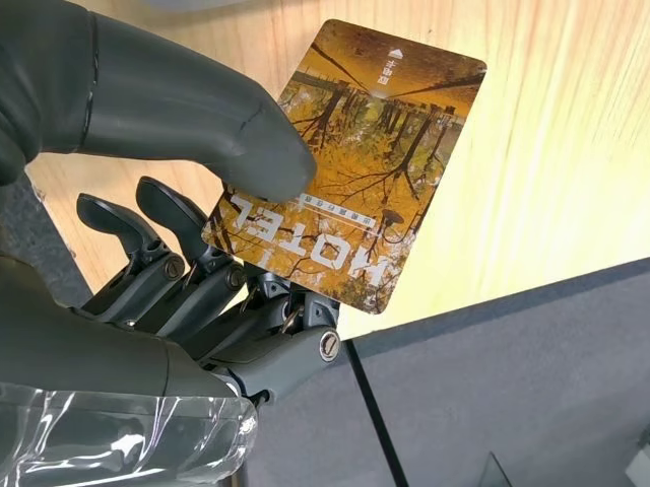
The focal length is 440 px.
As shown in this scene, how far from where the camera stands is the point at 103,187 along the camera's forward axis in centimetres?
17.4

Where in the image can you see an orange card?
(350, 161)

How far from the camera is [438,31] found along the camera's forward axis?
0.585 ft

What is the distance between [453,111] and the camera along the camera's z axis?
0.444 feet

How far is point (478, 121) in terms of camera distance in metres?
0.21
